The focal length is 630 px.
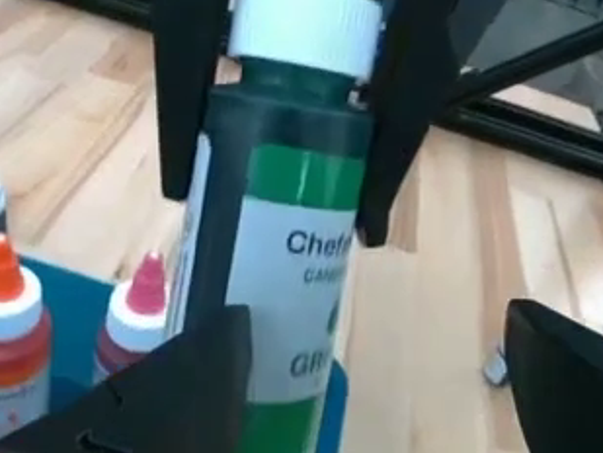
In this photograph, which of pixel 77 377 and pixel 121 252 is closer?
pixel 77 377

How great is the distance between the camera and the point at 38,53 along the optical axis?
0.560m

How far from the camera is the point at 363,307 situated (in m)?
0.421

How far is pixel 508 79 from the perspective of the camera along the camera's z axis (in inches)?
24.18

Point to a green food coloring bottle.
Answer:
(289,274)

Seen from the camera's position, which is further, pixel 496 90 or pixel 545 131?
pixel 545 131

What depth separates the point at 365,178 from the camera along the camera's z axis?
0.119 meters

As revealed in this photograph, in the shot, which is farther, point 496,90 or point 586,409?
point 496,90

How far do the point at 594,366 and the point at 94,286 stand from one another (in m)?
0.253

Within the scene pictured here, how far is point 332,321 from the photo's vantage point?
120 millimetres

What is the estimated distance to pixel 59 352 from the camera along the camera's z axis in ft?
1.040

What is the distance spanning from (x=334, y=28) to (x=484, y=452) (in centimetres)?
31.3

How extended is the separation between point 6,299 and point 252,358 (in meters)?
0.156

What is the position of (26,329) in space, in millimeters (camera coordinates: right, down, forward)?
(-103, 39, 241)

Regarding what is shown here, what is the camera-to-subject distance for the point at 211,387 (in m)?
0.083

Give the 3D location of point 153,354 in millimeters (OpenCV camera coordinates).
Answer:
(-19, 17, 83)

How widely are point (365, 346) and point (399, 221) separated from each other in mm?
141

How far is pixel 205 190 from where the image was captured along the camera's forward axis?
0.362ft
